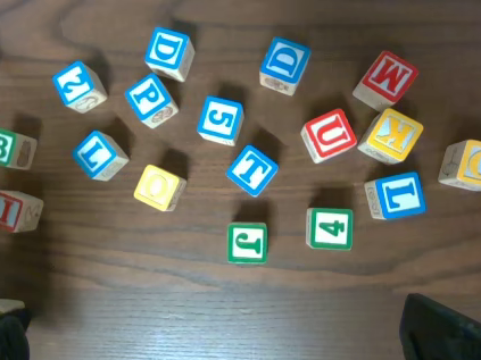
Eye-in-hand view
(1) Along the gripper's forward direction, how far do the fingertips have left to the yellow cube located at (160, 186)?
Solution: 0.203 meters
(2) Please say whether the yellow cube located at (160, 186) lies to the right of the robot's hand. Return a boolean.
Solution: false
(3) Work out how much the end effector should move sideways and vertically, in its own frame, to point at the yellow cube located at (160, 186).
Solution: 0.034 meters left, 0.040 meters down
